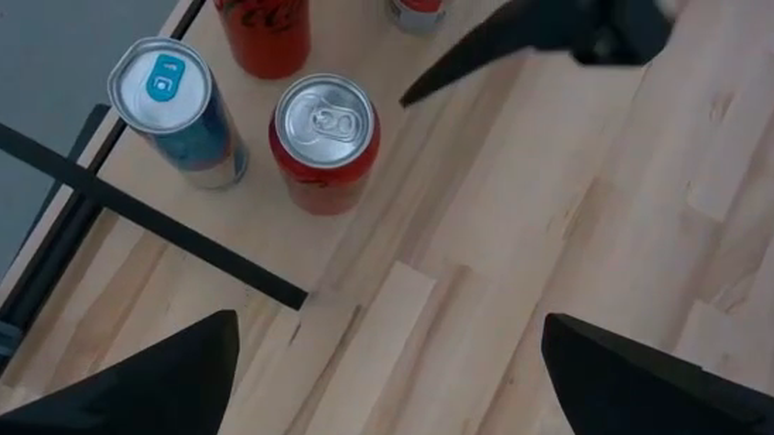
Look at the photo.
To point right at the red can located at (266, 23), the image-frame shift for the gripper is up.
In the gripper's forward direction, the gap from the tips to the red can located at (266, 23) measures 23 cm.
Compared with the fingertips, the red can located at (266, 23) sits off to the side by 7 cm to the left.
